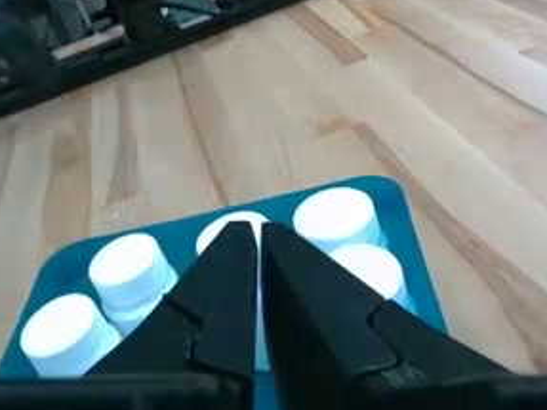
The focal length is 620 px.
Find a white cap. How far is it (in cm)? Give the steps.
Location: (71, 336)
Edge pixels: (33, 364), (99, 311)
Span in pixels = √((99 - 33)² + (364 - 311)²) = 85 px
Physical span ≈ 3.4 cm
Distance = focal length × physical span / span in pixels = 620 × 3.4 / 85 = 24.8 cm
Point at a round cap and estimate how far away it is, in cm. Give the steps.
Location: (130, 267)
Edge pixels: (95, 289), (163, 255)
Span in pixels = √((163 - 95)² + (289 - 255)²) = 76 px
Physical span ≈ 3.5 cm
Distance = focal length × physical span / span in pixels = 620 × 3.5 / 76 = 28.6 cm
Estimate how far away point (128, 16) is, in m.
0.72
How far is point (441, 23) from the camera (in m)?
0.56
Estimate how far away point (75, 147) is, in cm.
59.1
